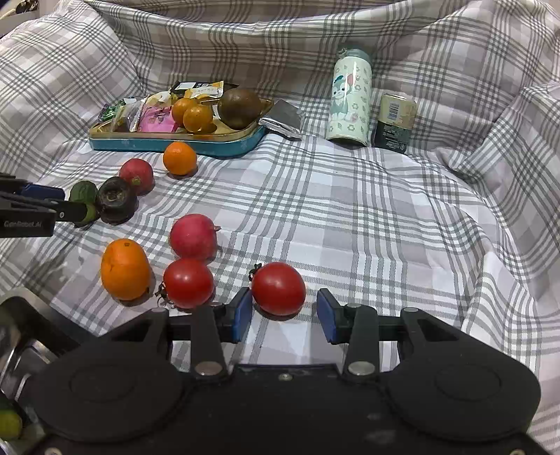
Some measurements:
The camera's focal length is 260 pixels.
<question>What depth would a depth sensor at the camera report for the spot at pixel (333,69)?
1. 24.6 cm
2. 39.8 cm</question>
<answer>2</answer>
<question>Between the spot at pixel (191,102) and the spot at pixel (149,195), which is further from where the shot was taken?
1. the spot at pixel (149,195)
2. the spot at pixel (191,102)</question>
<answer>2</answer>
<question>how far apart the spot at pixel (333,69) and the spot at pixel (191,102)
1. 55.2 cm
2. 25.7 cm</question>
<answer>2</answer>
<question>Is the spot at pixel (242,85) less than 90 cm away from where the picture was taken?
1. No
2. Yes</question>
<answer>2</answer>
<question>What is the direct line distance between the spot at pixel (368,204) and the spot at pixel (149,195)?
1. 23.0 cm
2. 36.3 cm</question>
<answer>1</answer>
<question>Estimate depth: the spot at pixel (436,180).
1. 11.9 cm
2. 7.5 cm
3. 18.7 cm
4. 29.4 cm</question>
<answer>4</answer>
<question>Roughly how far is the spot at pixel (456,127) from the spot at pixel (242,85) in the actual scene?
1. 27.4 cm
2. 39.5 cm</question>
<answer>2</answer>
